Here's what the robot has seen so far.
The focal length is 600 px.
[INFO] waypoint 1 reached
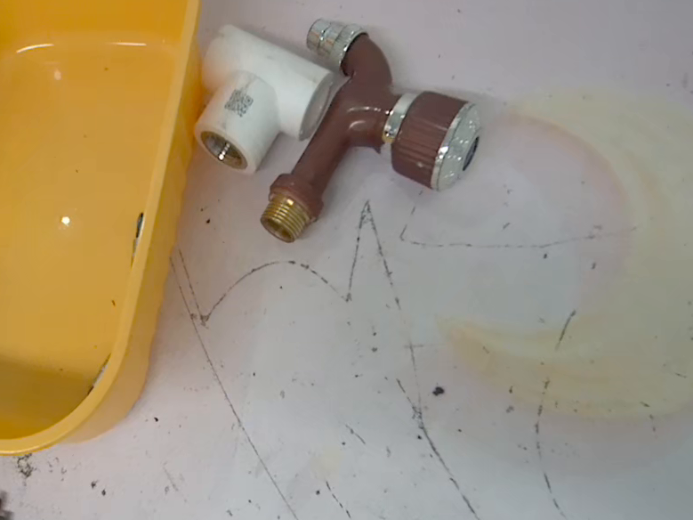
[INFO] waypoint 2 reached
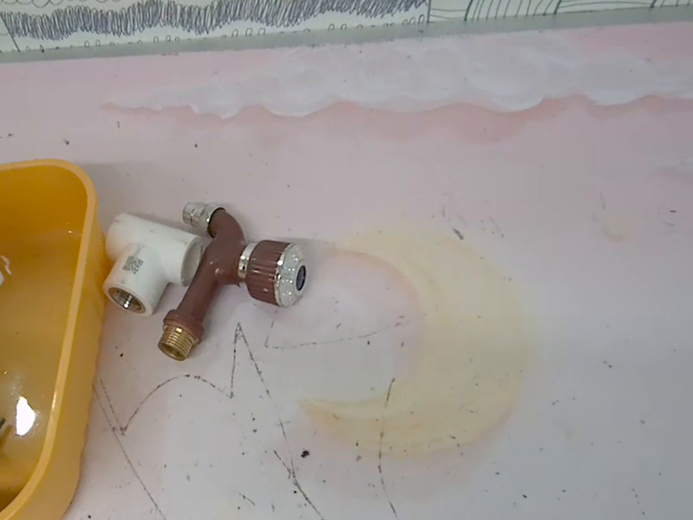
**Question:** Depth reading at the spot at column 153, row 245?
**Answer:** 15.1 in

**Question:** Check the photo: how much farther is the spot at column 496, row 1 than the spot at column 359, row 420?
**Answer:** 8.1 in

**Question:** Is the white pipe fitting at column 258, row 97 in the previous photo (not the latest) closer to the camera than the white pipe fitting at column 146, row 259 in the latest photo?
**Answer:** yes

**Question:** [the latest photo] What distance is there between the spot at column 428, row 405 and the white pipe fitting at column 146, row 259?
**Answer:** 7.6 in

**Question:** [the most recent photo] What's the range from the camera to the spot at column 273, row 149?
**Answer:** 18.8 in

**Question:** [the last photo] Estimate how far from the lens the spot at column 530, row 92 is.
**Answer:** 19.6 in

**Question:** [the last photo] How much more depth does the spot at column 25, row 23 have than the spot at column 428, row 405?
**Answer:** 8.3 in

